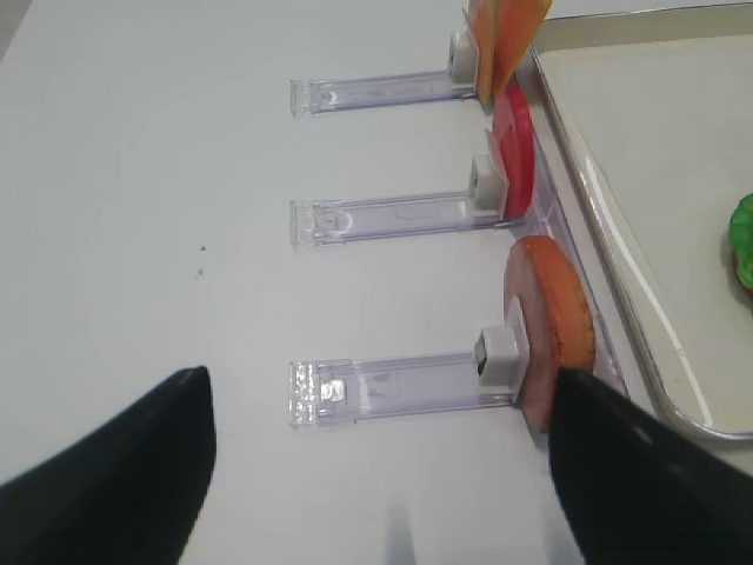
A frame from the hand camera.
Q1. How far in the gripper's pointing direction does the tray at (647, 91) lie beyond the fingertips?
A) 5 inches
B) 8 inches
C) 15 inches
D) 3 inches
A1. C) 15 inches

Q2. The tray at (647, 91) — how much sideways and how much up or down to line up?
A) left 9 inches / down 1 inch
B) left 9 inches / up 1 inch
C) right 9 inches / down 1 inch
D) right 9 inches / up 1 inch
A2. D) right 9 inches / up 1 inch

